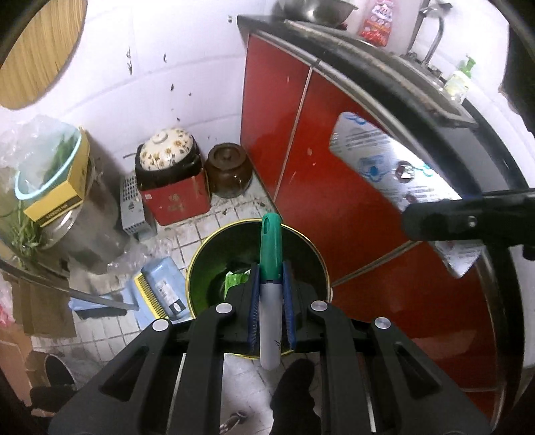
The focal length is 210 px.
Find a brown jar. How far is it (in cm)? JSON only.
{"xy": [229, 169], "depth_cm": 78.8}
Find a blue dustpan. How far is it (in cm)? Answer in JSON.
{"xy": [164, 288], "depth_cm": 68.7}
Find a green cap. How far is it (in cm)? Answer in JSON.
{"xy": [270, 248], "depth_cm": 11.8}
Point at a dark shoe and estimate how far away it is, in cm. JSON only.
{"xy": [294, 385], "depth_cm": 53.7}
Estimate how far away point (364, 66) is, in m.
0.216
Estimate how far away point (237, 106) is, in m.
0.777
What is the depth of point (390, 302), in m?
0.369
